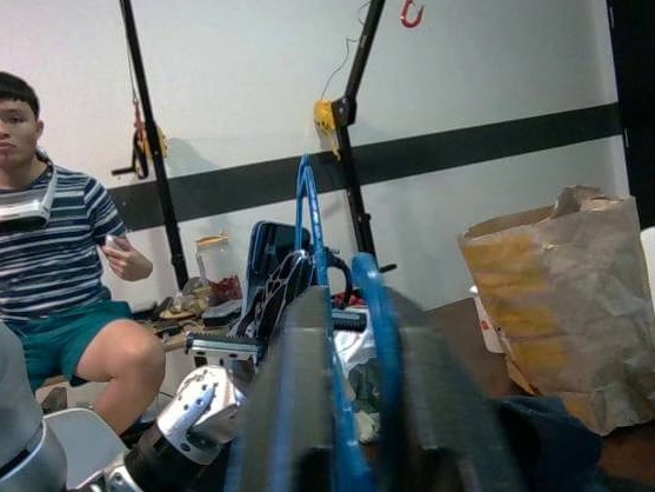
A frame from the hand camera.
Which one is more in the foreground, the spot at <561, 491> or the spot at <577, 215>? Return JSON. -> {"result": "spot at <561, 491>"}
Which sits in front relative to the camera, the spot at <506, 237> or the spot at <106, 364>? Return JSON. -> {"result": "spot at <506, 237>"}
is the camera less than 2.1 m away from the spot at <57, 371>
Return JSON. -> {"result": true}
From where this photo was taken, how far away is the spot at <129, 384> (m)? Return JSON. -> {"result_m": 1.027}
